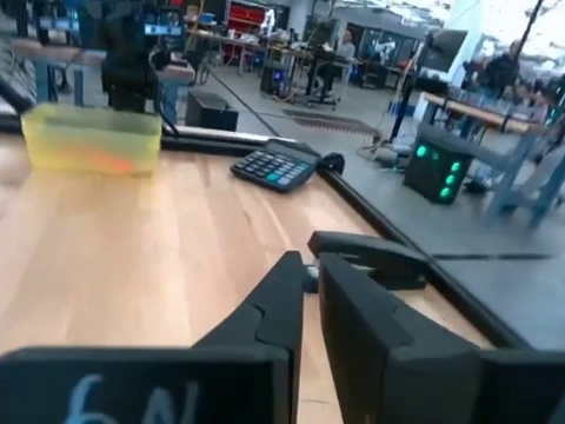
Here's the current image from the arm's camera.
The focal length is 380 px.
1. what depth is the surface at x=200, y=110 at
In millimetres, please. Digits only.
2583
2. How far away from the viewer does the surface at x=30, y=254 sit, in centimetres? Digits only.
35.1
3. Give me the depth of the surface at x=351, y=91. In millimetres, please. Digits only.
5120
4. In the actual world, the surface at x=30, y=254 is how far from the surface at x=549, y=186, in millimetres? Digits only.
3939
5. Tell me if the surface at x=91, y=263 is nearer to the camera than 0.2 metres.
no
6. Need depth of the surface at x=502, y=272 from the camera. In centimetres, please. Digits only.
243.7
